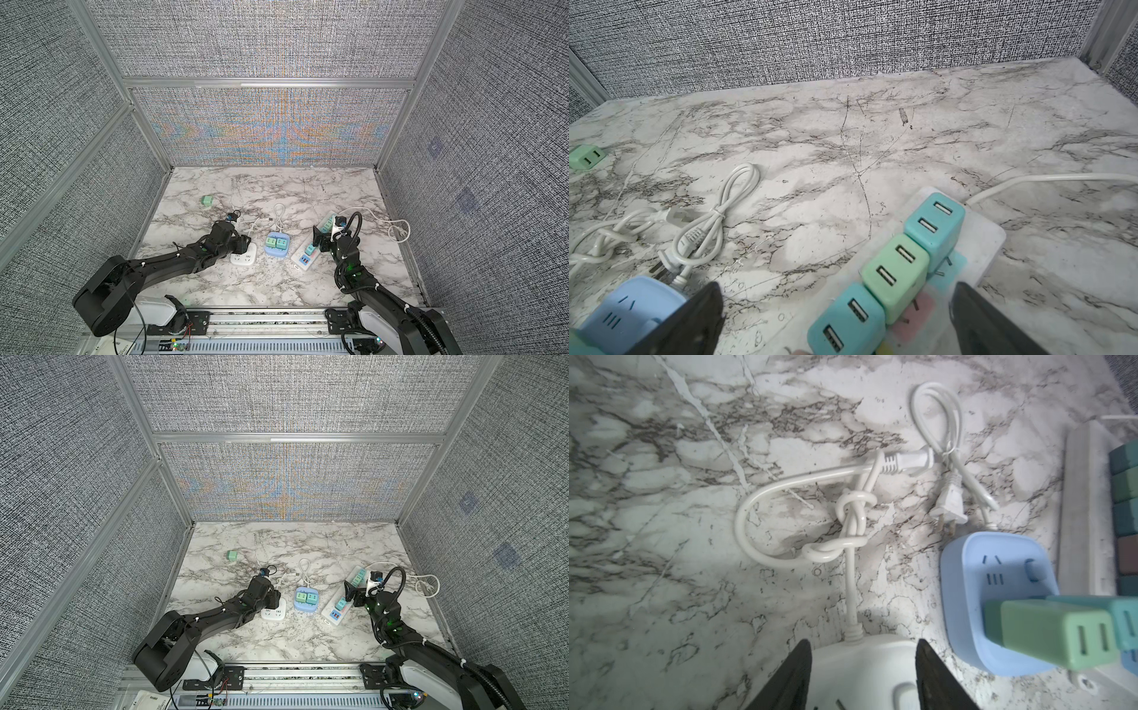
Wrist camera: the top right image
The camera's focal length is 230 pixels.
Operator: What's the additional depth of point column 1070, row 197 compared with point column 746, row 351?
Robot: About 56 millimetres
Operator: Checking: how far is the long white power strip at column 985, row 237 from my camera right now?
Robot: About 201 millimetres
Operator: camera to point column 848, row 329 distance pls
Robot: About 129 millimetres
Operator: Measure the straight-line distance from the long white power strip at column 985, row 237 to point column 660, row 65.
Robot: About 786 millimetres
Operator: How far back from point column 1067, row 154 is point column 955, row 12 along the optical axis?
Robot: About 146 millimetres
